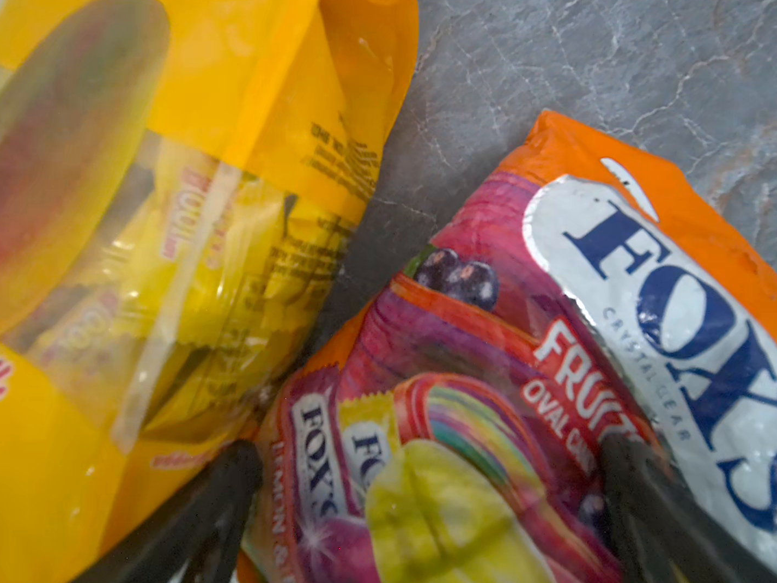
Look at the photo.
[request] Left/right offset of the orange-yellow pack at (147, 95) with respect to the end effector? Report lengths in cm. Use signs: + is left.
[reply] 5.2
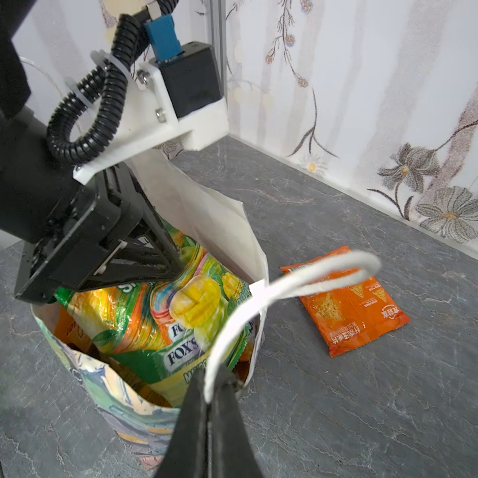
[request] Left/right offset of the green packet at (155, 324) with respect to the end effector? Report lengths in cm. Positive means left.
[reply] 3.5
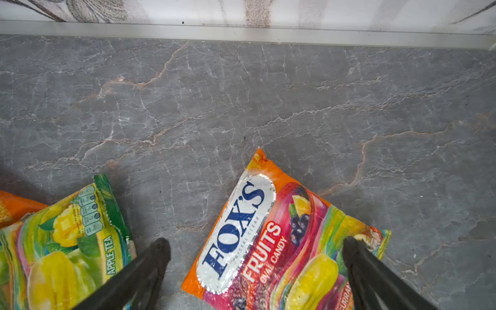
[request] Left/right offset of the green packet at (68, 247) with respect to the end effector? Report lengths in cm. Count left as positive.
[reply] 15.5
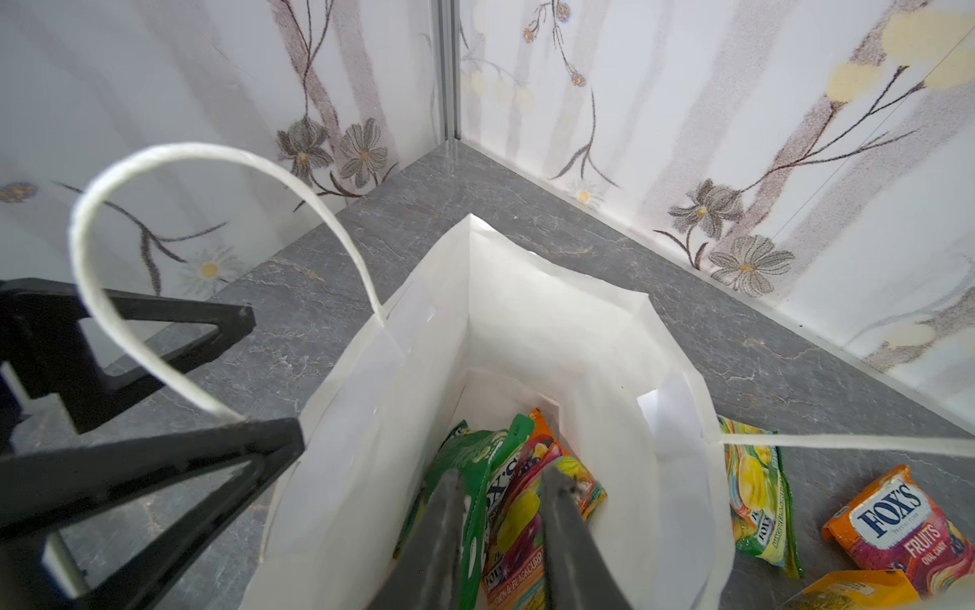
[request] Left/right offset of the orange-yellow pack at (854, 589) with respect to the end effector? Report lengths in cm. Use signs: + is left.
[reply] -31.6
